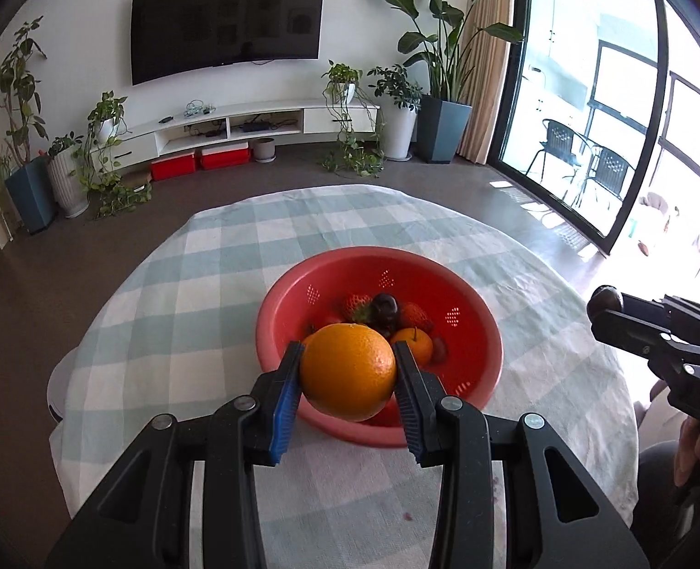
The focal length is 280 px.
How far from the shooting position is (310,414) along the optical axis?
15.4 cm

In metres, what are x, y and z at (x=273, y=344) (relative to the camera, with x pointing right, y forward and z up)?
(-0.054, 0.192, -0.042)

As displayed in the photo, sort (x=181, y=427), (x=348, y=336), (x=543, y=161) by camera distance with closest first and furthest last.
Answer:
(x=181, y=427) → (x=348, y=336) → (x=543, y=161)

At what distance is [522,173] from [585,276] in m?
1.333

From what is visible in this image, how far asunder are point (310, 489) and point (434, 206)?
477 mm

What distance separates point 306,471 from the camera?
175 mm

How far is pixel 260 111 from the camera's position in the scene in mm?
1483

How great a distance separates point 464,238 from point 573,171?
2.352 metres

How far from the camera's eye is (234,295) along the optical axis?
0.970 ft

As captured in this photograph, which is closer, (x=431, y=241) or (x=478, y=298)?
(x=478, y=298)

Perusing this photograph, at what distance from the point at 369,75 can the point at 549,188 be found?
183.0cm

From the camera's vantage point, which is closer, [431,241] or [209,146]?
[431,241]

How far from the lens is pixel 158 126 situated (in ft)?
4.267

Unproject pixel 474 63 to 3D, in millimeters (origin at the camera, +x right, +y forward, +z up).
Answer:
(1087, 1724, 1903)

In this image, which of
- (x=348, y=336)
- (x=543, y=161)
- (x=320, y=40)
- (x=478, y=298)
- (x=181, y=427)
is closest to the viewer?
(x=181, y=427)

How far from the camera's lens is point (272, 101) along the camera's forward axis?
166.2 cm

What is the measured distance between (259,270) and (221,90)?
6.416ft

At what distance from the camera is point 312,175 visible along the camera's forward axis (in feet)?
5.542

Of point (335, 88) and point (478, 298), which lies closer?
point (478, 298)

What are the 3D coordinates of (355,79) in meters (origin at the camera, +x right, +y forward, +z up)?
(0.044, 1.552, 1.381)

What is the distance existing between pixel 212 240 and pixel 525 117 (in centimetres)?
288.1

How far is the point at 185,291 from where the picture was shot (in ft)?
0.946

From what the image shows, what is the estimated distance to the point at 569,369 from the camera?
0.247m
